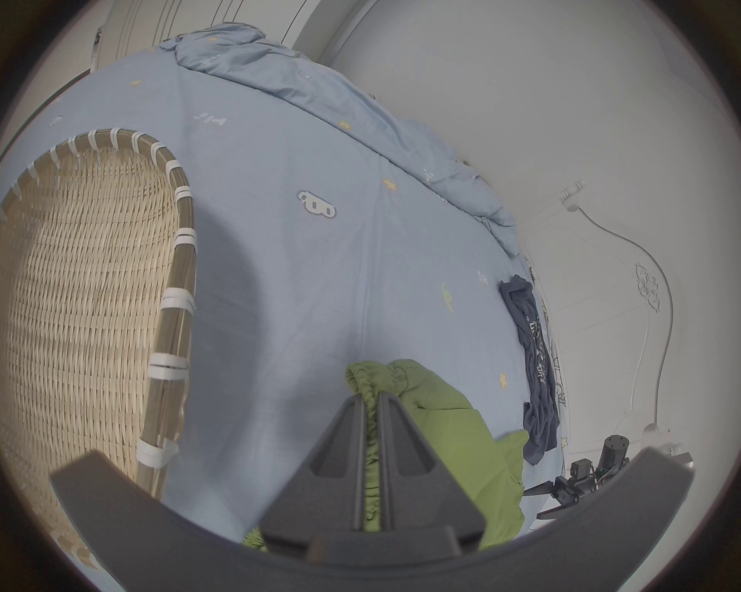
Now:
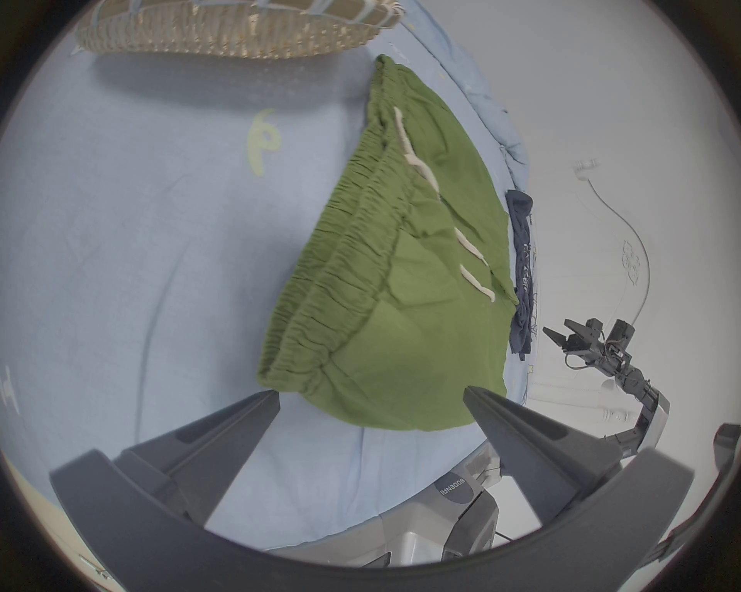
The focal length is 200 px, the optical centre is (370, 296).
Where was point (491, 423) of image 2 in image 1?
on the gripper
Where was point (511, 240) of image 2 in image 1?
[516, 340]
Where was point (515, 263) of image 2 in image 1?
[524, 364]
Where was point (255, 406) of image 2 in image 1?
on the gripper
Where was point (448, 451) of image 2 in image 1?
out of view
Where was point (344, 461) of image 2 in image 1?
out of view
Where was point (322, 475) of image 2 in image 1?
out of view
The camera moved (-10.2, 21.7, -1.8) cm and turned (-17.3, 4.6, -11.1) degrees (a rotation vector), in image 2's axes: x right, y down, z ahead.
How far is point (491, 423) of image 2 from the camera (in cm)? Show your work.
Same point in image 1: it moves with the camera, so can't triangulate
Estimated depth ≈ 6.7 cm
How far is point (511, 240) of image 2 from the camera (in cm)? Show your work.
Same point in image 1: (516, 340)
Lens distortion: too large to triangulate
Estimated depth ≈ 52.5 cm
